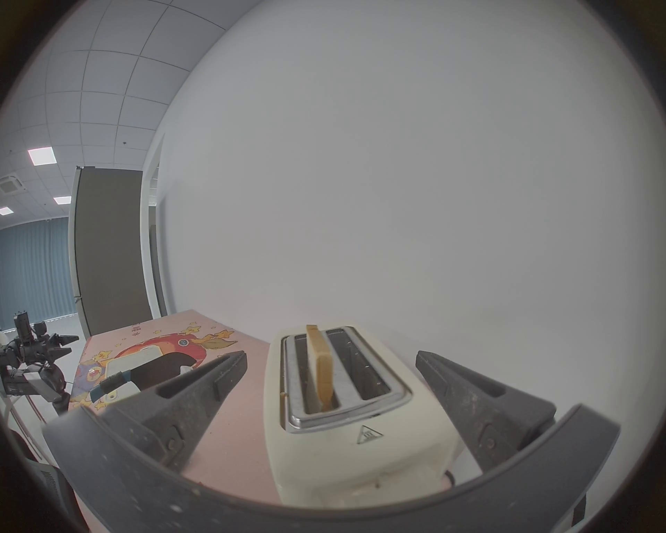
Prompt: Tell me how far into the scene point x=168, y=217 sits, measured from the camera.
[A] 23.2 cm [B] 193.4 cm [C] 95.4 cm [D] 47.1 cm
Response: C

Prompt: Give me the difference in range between point x=248, y=166 and point x=356, y=419, the first being farther.
[A] 69.8 cm [B] 37.1 cm [C] 246.3 cm [D] 131.1 cm
Response: B

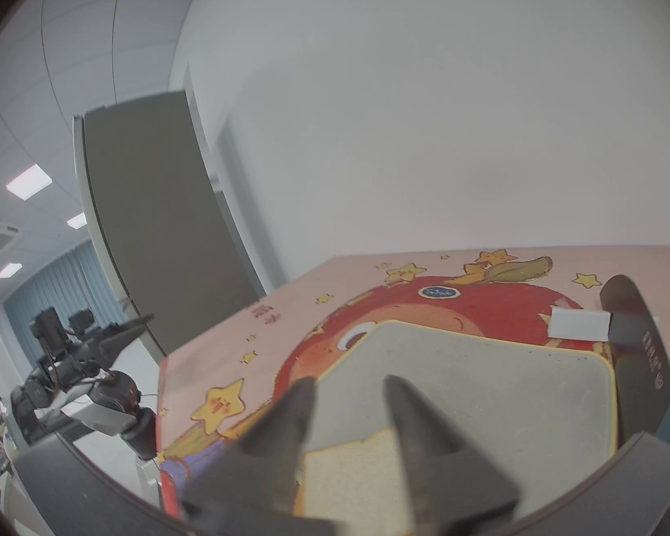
Prompt: Tell me how far into the scene point x=417, y=365 sits, measured from the camera.
[A] 18.5 cm [B] 12.9 cm [C] 9.1 cm [D] 26.4 cm
Response: A

Prompt: Give me the difference in range between point x=483, y=184 and point x=322, y=407, the first being farther.
[A] 23.0 cm [B] 14.6 cm
Response: B

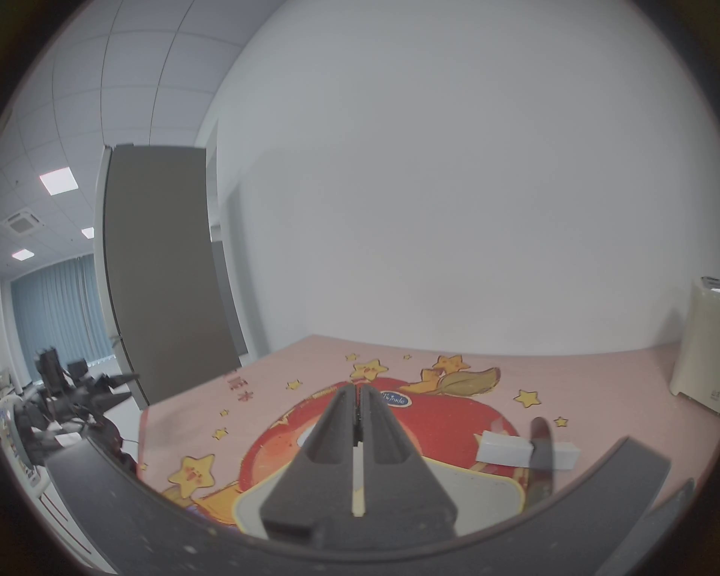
Prompt: Tell me how far into the scene point x=374, y=311 sits, measured from the camera.
[A] 51.5 cm [B] 324.1 cm [C] 175.5 cm [D] 95.1 cm
Response: A

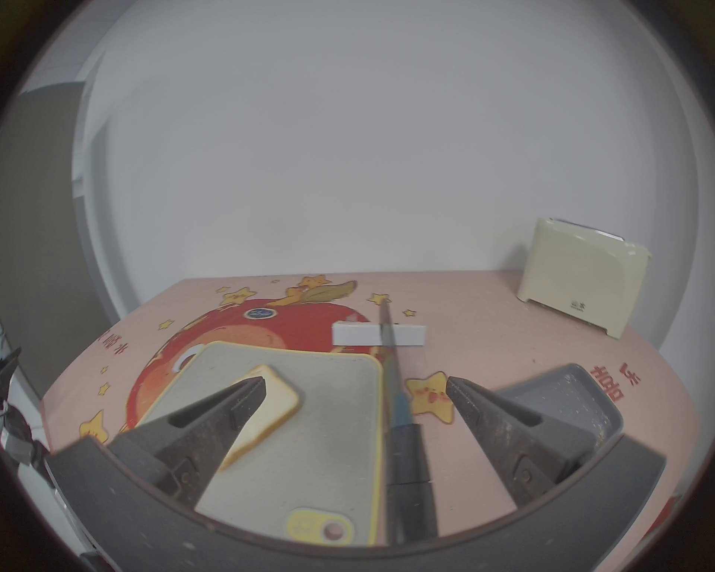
Prompt: Tell me how far into the scene point x=280, y=448 sits, measured from the camera.
[A] 12.5 cm [B] 27.2 cm
Response: A

